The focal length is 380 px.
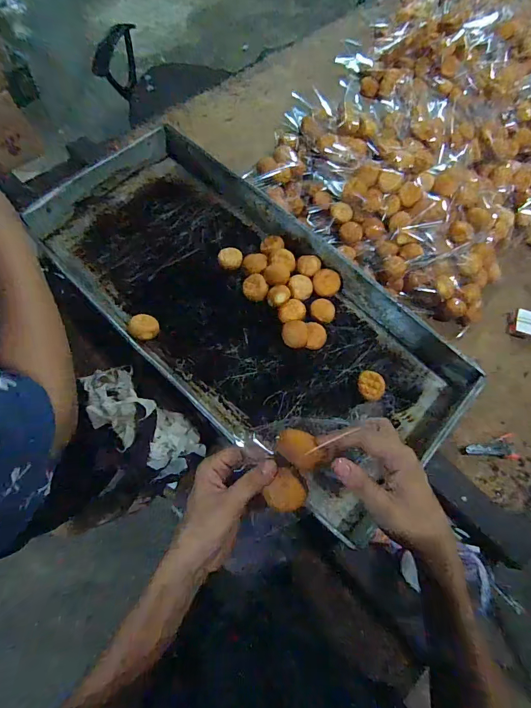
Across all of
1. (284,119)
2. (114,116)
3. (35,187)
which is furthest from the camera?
(114,116)

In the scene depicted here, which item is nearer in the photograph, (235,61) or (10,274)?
(10,274)

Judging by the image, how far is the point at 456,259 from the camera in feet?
2.542

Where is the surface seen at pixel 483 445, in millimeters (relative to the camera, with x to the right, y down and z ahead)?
(402, 168, 689)

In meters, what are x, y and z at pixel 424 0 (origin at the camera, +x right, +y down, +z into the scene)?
(0.502, -1.113, 1.170)

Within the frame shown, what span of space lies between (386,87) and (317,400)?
92.0 cm

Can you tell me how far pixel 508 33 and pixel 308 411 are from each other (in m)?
1.093

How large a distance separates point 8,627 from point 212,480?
1.160 metres

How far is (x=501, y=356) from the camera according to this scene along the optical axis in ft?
2.503

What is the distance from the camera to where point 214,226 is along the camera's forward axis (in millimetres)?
803

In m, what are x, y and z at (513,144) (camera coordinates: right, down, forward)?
(0.624, -0.528, 0.931)

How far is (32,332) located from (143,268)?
0.346 meters

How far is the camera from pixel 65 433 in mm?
456

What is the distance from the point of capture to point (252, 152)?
3.253ft

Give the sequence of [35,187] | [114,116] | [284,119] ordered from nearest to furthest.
[35,187]
[284,119]
[114,116]

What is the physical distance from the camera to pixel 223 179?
0.793 m

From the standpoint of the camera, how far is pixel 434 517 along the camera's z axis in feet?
1.135

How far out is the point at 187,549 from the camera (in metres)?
0.375

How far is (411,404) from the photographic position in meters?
0.687

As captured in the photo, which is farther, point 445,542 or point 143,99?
point 143,99

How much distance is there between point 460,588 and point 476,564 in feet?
0.716

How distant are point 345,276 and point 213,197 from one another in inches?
13.24
